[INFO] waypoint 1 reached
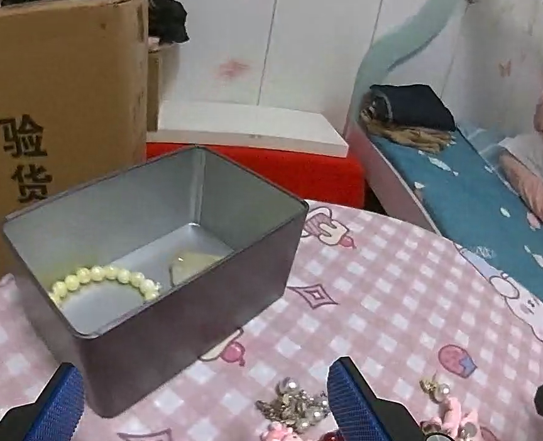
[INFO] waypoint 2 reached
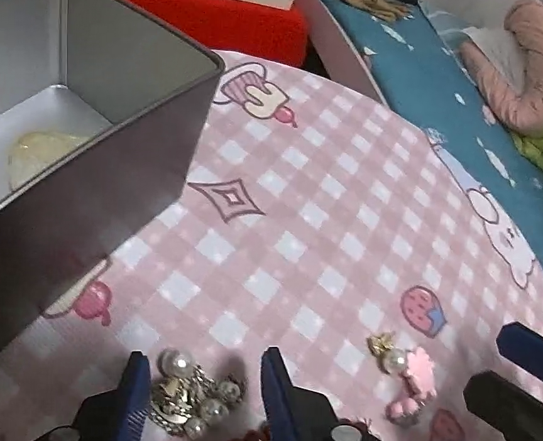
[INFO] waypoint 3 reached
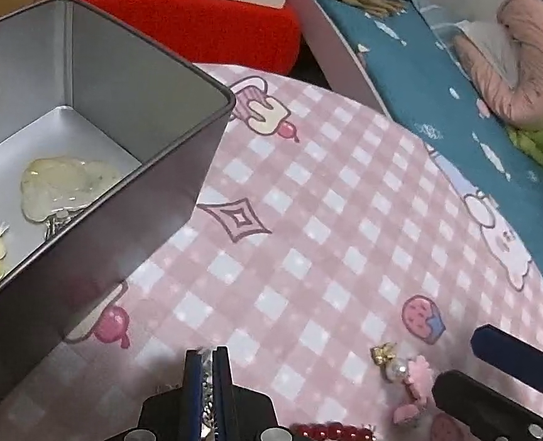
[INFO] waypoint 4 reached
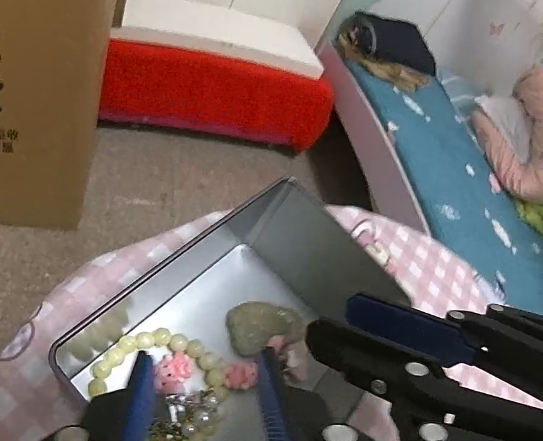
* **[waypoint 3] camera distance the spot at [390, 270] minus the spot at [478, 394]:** 7.5 cm.
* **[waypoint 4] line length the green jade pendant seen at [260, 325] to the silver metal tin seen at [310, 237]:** 5.5 cm.
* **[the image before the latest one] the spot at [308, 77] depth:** 141.8 cm.
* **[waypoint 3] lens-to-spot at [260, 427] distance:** 7.8 cm.
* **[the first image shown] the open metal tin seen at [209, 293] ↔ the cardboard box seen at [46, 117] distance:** 69.3 cm.
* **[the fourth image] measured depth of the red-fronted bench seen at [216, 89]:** 112.1 cm.
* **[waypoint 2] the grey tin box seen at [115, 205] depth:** 11.4 cm.
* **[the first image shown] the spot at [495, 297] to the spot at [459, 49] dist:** 155.0 cm.
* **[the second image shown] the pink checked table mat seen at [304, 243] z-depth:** 17.5 cm.
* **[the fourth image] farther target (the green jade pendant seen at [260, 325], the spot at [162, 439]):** The green jade pendant seen at [260, 325].
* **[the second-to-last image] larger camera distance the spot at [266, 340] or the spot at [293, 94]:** The spot at [293, 94].
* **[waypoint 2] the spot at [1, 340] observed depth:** 9.9 cm.
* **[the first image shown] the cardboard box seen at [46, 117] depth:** 66.9 cm.
